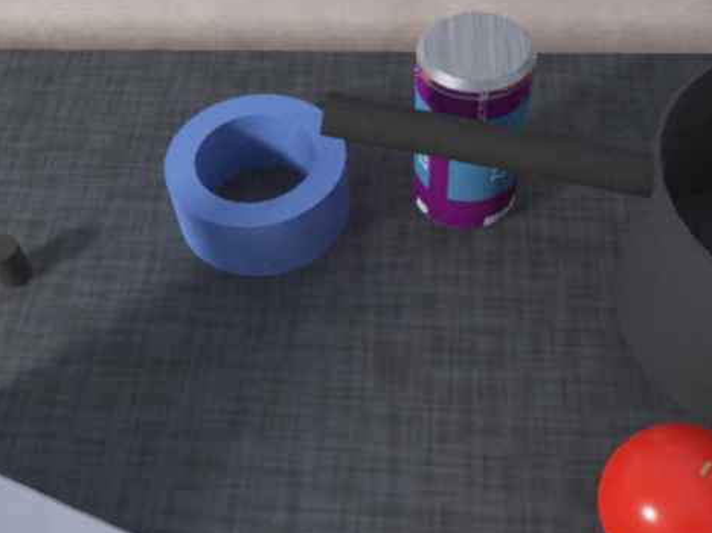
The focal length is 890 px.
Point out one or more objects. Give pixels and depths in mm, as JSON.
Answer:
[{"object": "can", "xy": [474, 86], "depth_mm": 482}, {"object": "cap", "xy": [8, 261], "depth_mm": 546}]

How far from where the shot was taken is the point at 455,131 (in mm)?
445

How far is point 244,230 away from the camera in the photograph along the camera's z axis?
527 mm

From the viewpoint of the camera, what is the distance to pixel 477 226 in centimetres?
57.1

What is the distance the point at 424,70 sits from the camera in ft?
1.62

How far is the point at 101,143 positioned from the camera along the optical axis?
0.64 m

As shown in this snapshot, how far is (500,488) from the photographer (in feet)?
1.54
